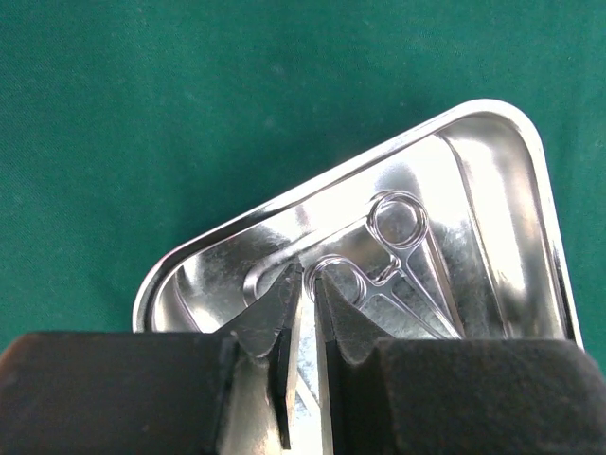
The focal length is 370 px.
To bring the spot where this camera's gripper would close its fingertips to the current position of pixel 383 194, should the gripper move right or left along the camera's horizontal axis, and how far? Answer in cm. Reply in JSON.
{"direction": "right", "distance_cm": 3.5}

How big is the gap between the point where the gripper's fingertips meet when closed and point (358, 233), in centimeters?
3.6

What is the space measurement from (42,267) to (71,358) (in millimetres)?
135

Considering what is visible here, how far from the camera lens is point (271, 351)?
6.7 centimetres

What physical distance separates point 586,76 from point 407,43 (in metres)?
0.10

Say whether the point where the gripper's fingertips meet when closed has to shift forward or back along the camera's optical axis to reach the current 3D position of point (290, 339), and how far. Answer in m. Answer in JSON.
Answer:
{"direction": "back", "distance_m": 0.058}

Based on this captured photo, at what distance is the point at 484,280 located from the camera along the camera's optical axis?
19.5 cm

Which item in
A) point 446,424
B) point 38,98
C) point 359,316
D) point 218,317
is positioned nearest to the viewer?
point 446,424

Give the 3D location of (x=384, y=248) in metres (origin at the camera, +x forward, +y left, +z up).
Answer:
(0.176, -0.036, -0.009)

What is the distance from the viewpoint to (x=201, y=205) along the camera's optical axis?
151mm

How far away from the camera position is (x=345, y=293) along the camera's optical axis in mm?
175

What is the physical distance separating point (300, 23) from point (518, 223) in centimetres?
13.6

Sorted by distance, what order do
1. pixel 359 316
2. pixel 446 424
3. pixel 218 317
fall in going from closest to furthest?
pixel 446 424 → pixel 359 316 → pixel 218 317

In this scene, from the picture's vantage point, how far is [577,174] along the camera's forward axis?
200mm

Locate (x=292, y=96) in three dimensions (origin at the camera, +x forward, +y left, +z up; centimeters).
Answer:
(15.1, 0.7, 5.5)

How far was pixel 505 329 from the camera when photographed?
206 millimetres

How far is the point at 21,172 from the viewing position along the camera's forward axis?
0.13m

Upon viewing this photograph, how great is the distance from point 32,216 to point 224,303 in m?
0.08

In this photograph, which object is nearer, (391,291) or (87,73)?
(87,73)

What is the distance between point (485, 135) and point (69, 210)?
175 millimetres

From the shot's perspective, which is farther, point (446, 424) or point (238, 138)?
point (238, 138)

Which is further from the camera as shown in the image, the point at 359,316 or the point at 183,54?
the point at 183,54

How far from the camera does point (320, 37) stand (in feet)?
0.49

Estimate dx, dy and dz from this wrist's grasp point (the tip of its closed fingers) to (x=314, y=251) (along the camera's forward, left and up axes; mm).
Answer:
(18, -3, 9)

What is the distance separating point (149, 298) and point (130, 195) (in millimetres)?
42

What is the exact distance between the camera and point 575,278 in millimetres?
218

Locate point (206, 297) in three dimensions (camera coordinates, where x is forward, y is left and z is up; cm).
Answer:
(16.0, 4.4, -2.9)
